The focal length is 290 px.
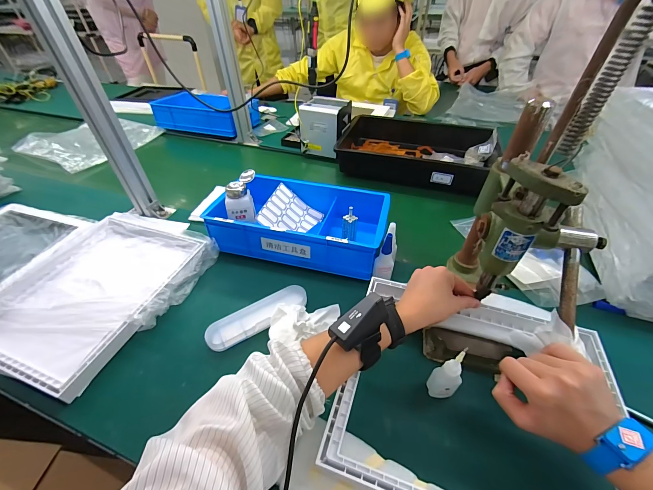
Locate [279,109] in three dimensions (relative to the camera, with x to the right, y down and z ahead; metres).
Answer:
(-0.195, -0.562, 1.206)

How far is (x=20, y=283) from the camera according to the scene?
0.538 m

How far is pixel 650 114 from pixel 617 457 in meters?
0.497

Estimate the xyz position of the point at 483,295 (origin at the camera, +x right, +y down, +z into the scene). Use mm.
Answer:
(229, 73, 423)

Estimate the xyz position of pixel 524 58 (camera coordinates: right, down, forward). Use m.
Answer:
(0.796, -0.753, 1.166)

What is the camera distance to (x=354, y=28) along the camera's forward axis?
1.182 metres

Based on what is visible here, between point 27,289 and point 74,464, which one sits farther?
point 27,289

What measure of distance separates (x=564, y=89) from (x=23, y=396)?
1.708m

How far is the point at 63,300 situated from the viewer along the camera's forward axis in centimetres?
51.4

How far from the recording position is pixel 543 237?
349mm

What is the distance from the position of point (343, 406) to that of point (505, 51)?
1560mm

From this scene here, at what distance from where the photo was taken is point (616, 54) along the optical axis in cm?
22.4

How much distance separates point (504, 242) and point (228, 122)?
2.980 feet

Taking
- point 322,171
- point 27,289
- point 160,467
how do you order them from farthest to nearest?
1. point 322,171
2. point 27,289
3. point 160,467

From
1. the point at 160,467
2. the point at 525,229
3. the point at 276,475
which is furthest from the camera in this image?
the point at 525,229

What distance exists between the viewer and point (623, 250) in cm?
47.7

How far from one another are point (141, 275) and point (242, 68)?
1551 millimetres

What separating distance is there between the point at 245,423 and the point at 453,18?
5.765ft

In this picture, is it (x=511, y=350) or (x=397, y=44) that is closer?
(x=511, y=350)

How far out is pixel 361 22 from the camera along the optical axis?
107.6cm

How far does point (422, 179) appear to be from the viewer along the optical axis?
808mm

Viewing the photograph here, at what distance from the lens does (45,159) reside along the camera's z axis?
909mm

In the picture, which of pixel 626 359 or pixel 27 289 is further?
pixel 27 289
